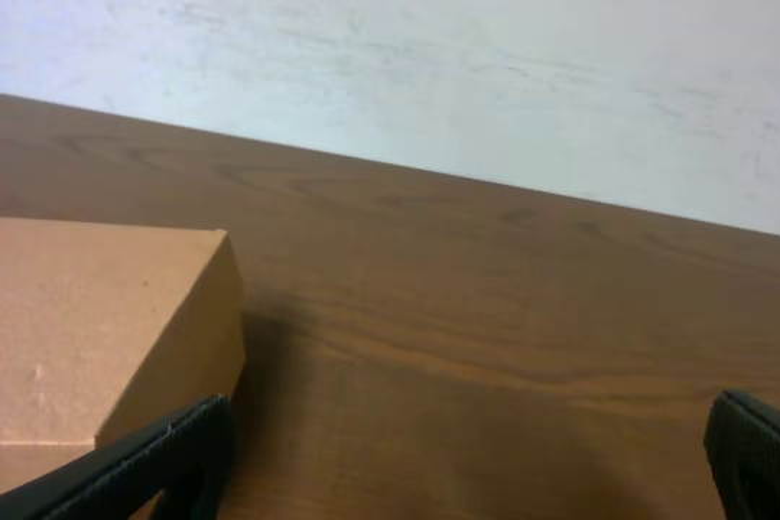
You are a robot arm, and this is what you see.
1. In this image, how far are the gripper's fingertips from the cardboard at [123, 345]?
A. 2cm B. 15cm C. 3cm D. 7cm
B
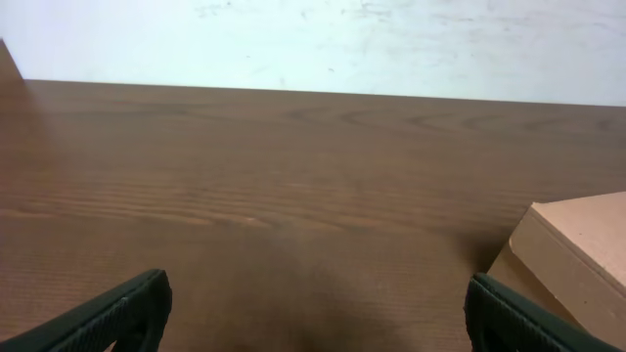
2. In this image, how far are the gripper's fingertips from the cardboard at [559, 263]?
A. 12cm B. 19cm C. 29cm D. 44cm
B
